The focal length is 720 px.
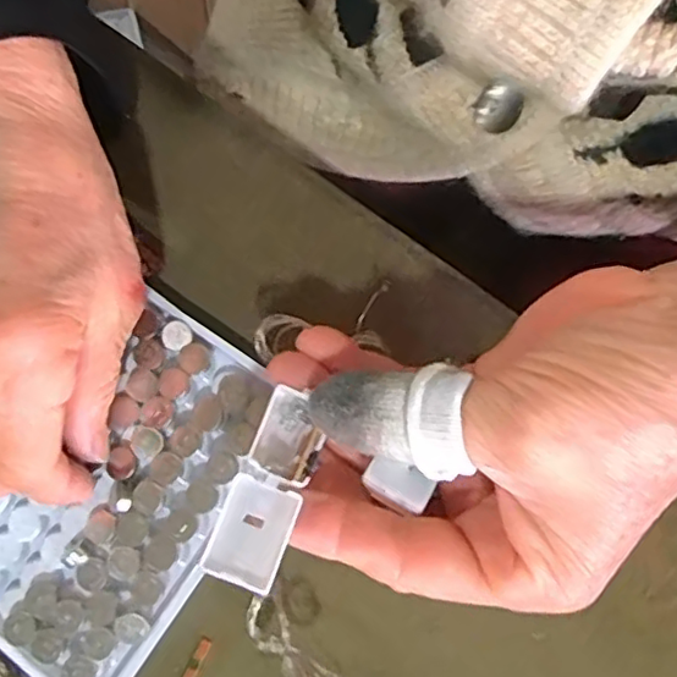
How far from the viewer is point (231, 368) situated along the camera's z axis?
25.8cm

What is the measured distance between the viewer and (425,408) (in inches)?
7.09

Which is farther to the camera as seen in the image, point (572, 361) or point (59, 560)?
point (59, 560)

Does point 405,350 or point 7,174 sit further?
point 405,350

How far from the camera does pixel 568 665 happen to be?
23.9 centimetres

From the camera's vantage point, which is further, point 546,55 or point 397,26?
point 397,26

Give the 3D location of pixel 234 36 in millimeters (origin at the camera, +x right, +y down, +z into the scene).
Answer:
(-57, -164, 382)

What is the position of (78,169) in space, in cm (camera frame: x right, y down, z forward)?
(-7.6, -5.0, 20.5)

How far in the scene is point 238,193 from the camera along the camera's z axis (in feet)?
0.913

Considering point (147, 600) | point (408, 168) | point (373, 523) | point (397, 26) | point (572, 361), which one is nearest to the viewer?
point (572, 361)

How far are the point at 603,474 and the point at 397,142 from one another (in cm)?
20.8

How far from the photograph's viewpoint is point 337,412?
0.194 m

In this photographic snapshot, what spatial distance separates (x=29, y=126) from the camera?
20.0cm

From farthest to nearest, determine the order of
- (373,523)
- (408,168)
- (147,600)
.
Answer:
(408,168)
(147,600)
(373,523)

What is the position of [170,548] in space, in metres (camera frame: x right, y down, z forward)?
(-0.057, 0.071, 0.242)

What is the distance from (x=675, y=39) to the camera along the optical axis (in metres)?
0.209

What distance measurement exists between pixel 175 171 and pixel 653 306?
0.183 meters

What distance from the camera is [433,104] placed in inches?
11.65

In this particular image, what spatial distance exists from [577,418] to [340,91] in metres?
0.245

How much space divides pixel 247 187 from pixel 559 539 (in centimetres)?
17.2

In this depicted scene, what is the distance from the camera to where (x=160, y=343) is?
255 mm

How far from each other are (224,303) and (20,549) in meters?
0.114

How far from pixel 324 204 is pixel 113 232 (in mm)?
92
